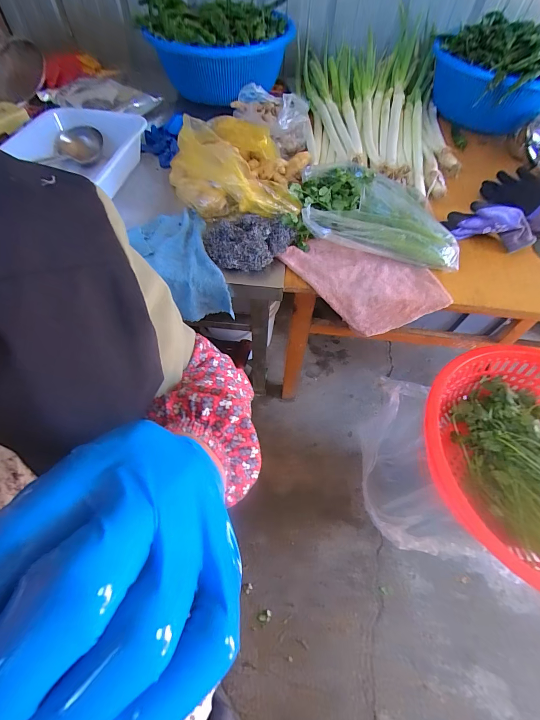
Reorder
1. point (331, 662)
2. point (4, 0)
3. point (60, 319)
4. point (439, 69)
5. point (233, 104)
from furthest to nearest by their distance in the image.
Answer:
point (4, 0) > point (439, 69) > point (233, 104) > point (331, 662) > point (60, 319)

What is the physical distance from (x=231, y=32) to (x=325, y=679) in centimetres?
159.6

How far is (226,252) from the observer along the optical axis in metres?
0.591

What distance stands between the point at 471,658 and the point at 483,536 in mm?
477

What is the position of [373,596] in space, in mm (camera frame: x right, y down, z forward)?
(248, 566, 774)

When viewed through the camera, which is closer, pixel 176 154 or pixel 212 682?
pixel 212 682

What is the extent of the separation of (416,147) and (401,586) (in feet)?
3.776

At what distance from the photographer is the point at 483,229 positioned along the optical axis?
663 millimetres

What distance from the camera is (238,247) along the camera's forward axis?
584mm

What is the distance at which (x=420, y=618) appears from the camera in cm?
77.1

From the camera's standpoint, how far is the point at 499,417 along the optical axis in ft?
2.193

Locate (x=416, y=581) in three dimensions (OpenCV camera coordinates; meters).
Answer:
(0.359, 0.541, 0.791)

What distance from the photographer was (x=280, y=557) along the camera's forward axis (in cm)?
81.5

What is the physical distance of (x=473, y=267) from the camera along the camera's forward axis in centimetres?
63.4

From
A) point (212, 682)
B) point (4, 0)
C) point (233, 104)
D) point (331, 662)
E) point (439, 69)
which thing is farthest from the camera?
point (4, 0)

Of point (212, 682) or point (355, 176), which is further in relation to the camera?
point (355, 176)

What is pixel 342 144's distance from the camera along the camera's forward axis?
869 mm

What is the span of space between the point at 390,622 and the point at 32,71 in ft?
6.388

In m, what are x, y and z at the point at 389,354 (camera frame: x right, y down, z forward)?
(0.430, -0.022, 1.156)

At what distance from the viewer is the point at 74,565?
0.230 feet

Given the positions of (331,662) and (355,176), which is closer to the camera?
(355,176)

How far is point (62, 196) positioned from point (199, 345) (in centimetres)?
17.0

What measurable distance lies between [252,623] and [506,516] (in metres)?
0.594
